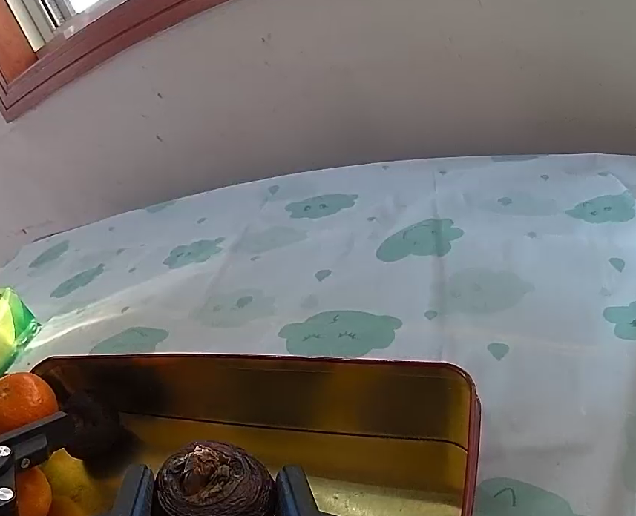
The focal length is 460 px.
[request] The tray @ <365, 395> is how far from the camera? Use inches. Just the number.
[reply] 6.8
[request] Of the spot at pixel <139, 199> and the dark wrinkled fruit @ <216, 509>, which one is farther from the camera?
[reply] spot at pixel <139, 199>
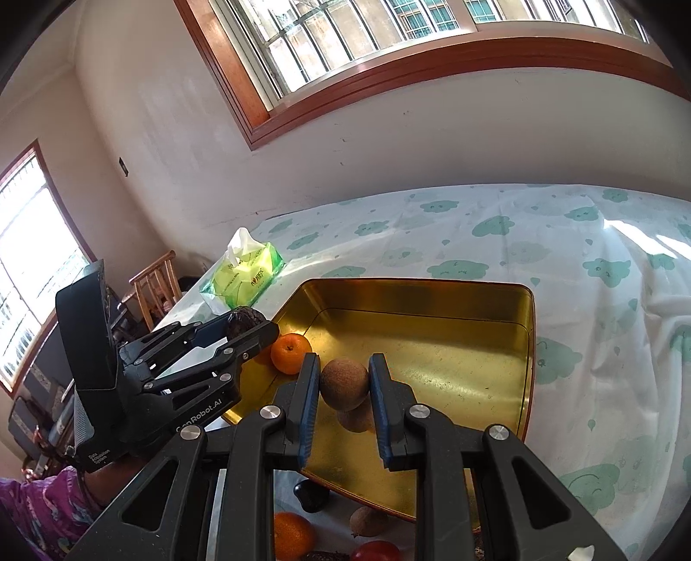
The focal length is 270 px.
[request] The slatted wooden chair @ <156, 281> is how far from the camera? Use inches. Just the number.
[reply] 45.0
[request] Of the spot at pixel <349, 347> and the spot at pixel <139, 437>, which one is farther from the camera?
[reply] spot at pixel <349, 347>
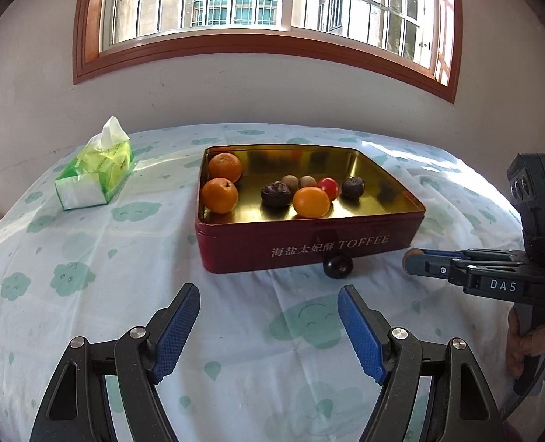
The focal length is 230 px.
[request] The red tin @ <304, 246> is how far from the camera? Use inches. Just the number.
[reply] 7.3
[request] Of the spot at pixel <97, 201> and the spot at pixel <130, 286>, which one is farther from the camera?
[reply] spot at pixel <97, 201>
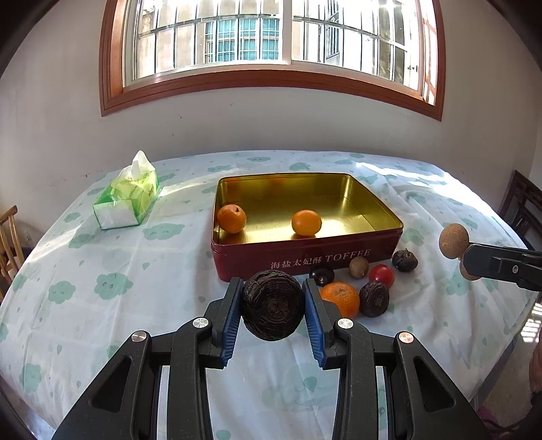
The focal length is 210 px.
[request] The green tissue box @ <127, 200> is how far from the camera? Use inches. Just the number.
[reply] 10.9
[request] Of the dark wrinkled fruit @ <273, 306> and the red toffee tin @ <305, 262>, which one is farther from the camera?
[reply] red toffee tin
